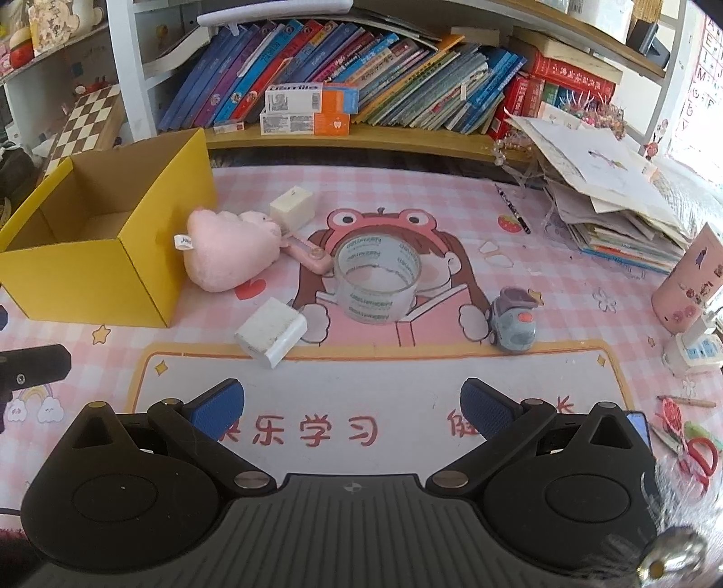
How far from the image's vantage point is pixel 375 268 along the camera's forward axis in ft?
1.22

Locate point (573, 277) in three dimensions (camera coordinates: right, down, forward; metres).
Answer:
(0.302, -0.033, 0.384)

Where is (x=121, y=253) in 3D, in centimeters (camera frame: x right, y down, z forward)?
(-18.3, -3.9, 22.3)

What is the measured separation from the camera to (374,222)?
0.42 m

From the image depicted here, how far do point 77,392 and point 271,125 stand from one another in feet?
1.54

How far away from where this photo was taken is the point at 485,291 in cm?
35.7

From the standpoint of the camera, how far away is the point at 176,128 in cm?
52.0

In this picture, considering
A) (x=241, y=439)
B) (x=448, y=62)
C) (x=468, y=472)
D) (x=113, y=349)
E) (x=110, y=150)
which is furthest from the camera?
(x=448, y=62)

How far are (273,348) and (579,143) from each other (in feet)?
1.76

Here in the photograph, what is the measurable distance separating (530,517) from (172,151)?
1.546 feet

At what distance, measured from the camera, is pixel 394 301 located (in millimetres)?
296

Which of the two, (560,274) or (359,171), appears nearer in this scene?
(560,274)

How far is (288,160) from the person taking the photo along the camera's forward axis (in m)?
0.56

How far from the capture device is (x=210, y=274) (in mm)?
296

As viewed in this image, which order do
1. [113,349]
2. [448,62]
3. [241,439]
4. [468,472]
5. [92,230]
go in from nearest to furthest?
1. [468,472]
2. [241,439]
3. [113,349]
4. [92,230]
5. [448,62]

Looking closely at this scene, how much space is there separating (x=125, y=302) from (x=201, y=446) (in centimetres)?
27.5

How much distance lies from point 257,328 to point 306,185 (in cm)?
27.2

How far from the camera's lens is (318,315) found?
1.067 feet

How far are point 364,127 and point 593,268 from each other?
437 mm

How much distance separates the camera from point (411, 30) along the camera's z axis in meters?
0.42

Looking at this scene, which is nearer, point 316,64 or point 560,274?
point 560,274

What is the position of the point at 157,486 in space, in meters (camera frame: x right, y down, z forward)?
(-0.035, 0.033, 0.047)

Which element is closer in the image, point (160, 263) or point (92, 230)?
point (160, 263)
